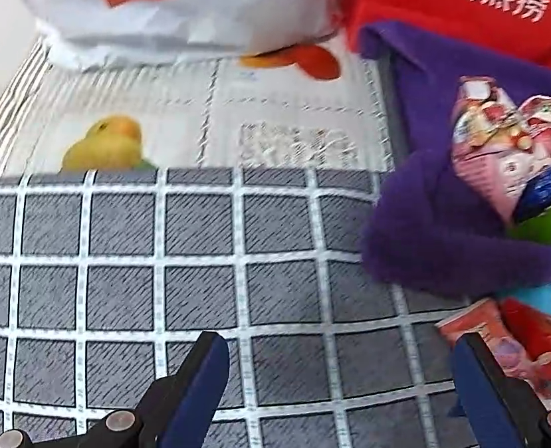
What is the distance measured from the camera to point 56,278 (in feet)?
0.642

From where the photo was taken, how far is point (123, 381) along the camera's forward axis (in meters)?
0.178

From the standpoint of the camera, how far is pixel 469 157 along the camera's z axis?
242mm

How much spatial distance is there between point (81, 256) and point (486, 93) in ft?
0.843

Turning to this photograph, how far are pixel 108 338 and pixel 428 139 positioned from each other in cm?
23.6

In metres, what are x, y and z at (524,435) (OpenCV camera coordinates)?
(0.049, 0.043, 0.063)

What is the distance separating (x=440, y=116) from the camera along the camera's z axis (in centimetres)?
27.6

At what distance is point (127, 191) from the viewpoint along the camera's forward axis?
21.7cm

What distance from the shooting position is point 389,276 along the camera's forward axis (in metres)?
0.213

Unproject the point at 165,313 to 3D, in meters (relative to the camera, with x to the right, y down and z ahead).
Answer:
(-0.056, 0.044, 0.196)

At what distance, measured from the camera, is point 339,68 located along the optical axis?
0.319 m

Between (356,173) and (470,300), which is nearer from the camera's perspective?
(470,300)

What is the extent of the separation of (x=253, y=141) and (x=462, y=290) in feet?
0.515

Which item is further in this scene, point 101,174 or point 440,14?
point 440,14

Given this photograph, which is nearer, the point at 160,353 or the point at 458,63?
the point at 160,353

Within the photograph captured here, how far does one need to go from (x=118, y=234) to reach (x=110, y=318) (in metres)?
0.044

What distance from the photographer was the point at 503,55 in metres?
0.305
